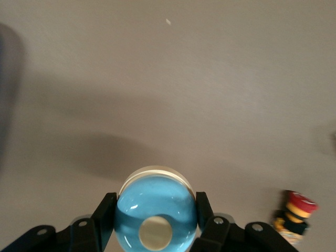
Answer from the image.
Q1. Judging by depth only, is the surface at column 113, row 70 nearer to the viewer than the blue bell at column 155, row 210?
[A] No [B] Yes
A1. [A] No

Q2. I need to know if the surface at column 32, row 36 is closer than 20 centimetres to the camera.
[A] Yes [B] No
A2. [B] No

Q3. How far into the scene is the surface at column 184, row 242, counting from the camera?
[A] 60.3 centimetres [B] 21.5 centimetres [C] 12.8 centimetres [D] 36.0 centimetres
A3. [C] 12.8 centimetres

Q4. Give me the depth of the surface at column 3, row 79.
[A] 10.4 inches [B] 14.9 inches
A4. [A] 10.4 inches

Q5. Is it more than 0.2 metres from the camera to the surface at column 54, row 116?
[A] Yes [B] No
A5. [A] Yes

